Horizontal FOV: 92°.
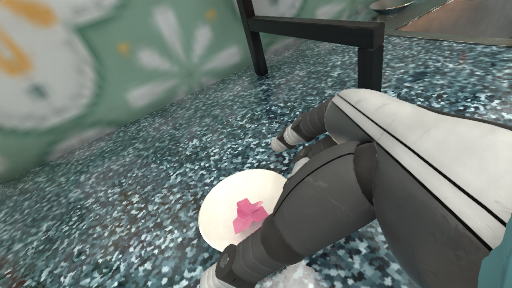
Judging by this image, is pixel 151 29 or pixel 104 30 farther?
pixel 151 29

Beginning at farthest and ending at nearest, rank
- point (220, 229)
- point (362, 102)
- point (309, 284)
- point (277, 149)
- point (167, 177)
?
point (167, 177) → point (277, 149) → point (220, 229) → point (309, 284) → point (362, 102)

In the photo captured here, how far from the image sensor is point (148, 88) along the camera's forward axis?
40.1 centimetres

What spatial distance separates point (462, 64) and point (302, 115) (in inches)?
10.17

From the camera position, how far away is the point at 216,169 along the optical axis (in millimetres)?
259

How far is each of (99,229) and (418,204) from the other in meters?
0.26

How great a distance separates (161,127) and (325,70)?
0.26m

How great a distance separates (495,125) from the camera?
0.209 ft

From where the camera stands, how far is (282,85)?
375 mm

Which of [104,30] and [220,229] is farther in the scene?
[104,30]

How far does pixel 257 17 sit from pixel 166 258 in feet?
1.05

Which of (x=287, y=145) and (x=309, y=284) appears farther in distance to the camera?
(x=287, y=145)

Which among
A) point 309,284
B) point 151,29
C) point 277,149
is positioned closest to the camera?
point 309,284

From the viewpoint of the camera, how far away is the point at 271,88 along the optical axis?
37.6 cm

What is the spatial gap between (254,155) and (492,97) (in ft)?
0.78

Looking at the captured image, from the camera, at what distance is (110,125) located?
39.6 cm

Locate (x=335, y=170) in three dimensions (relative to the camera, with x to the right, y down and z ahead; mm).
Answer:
(26, 9, 82)

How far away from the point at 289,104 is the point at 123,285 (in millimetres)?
255

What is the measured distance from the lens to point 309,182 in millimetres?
87

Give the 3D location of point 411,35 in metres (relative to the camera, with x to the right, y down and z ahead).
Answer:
(0.245, -0.171, 0.391)

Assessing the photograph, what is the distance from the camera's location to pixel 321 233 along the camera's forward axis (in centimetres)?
8.7

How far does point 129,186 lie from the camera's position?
0.899 ft

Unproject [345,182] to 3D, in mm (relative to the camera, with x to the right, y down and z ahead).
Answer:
(29, 12, 80)
